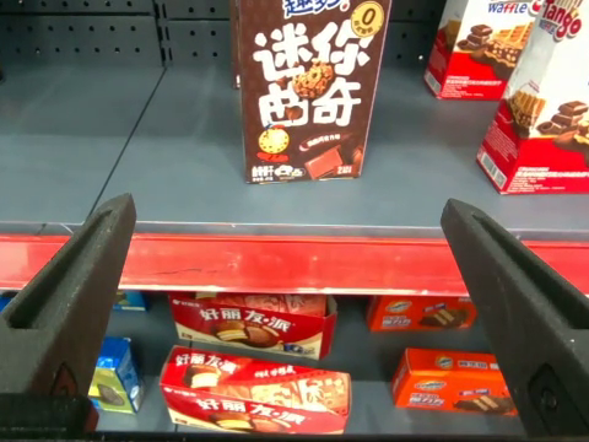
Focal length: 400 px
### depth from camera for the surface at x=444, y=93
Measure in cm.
41.4 cm

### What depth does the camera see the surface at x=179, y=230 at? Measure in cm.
27.3 cm

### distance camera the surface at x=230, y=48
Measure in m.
0.452 m

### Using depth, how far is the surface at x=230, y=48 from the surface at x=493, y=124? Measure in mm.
293 mm

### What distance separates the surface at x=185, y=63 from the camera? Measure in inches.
18.0 in

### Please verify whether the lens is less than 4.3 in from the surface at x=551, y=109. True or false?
false

